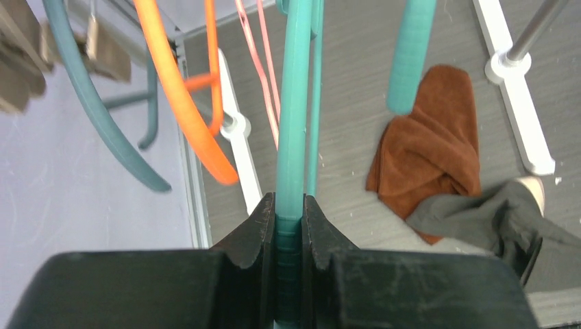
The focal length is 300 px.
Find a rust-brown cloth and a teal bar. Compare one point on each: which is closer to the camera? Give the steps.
Rust-brown cloth: at (426, 164), depth ≈ 46.0 cm
Teal bar: at (297, 41), depth ≈ 11.1 cm
Compare the depths: 11.1 < 46.0
Closer: teal bar
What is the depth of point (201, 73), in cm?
66.4
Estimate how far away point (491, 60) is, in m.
0.488
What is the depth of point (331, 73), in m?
0.586
